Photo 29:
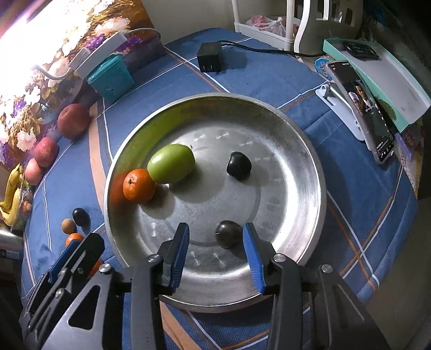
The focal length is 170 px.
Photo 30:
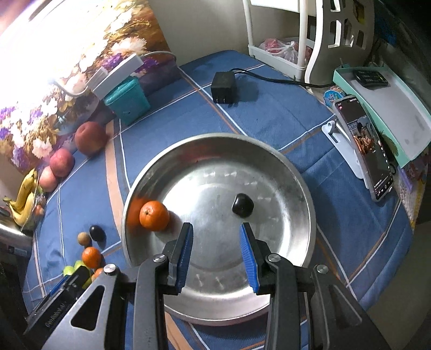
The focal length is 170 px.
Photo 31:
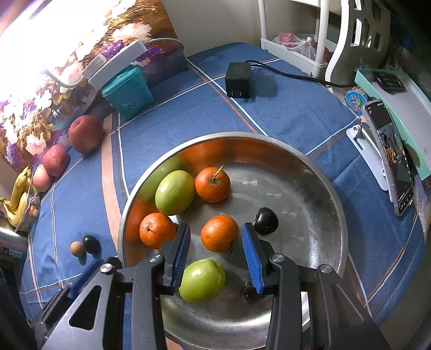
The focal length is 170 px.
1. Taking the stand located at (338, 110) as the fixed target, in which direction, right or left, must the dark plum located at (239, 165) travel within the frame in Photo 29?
right
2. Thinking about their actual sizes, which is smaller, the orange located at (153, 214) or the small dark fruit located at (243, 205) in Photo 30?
the small dark fruit
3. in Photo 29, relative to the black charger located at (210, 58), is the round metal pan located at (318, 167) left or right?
right
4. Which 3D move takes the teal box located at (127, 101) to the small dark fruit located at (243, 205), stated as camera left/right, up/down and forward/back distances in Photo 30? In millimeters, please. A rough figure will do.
right: 206 millimetres; down: 192 millimetres; back: 84 millimetres
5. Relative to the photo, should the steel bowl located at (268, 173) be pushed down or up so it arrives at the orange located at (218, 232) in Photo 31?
down
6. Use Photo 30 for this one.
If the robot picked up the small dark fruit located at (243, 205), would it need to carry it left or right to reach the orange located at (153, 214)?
left
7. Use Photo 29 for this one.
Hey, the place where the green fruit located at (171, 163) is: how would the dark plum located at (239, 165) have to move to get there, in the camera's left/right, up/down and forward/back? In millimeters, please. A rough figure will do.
left: 67 millimetres; up: 2 millimetres; back: 4 millimetres
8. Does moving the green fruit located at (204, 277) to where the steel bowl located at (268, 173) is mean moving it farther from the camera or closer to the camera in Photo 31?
farther
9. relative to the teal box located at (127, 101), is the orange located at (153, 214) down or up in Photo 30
down
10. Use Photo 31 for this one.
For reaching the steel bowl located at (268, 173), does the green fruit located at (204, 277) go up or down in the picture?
up
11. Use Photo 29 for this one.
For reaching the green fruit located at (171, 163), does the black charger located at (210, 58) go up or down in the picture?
down
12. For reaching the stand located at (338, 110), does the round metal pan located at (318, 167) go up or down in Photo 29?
up
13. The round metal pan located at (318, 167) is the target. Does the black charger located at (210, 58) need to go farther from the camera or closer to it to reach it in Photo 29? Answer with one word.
closer
